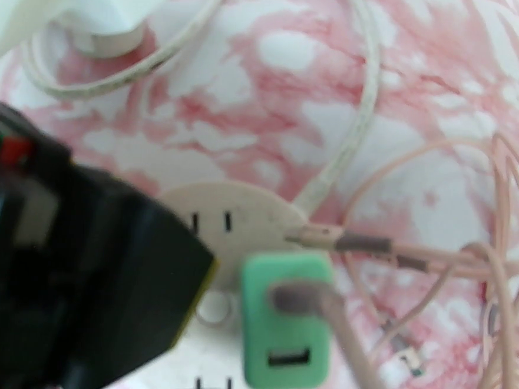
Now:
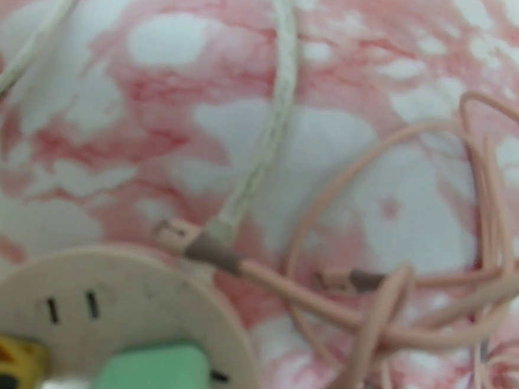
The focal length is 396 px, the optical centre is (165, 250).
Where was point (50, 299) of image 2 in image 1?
[195, 214]
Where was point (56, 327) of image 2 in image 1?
[197, 235]
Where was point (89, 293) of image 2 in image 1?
[226, 213]
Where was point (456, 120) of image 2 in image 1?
[486, 144]
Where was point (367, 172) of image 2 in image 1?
[417, 170]
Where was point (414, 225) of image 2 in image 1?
[446, 214]
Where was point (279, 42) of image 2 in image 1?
[367, 67]
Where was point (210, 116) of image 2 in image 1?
[313, 110]
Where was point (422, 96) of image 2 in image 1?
[461, 123]
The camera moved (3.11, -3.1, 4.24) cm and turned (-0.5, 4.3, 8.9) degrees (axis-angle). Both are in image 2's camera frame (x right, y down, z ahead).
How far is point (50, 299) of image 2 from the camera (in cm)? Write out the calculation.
Match in image 1: (195, 214)
Lens distortion: small
Corrected for the turn = (195, 214) rotated by (0.5, -4.3, -8.9) degrees = (159, 209)
Disparity in x = 159 − 50 = 109 px
Pixels from centre = 159 − 165 = -6 px
Depth = (focal length × move right − pixels from centre × move ahead) / disparity = (396 × 3.11 − (-6) × 4.24) / 109 = (1231.56 − (-25.44)) / 109 = 1257 / 109 = 11.5 cm
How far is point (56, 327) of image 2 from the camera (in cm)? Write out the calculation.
Match in image 1: (197, 235)
Lens distortion: small
Corrected for the turn = (197, 235) rotated by (0.5, -4.3, -8.9) degrees = (164, 229)
Disparity in x = 164 − 56 = 108 px
Pixels from centre = 164 − 165 = -1 px
Depth = (focal length × move right − pixels from centre × move ahead) / disparity = (396 × 3.11 − (-1) × 4.24) / 108 = (1231.56 − (-4.24)) / 108 = 1235.8 / 108 = 11.4 cm
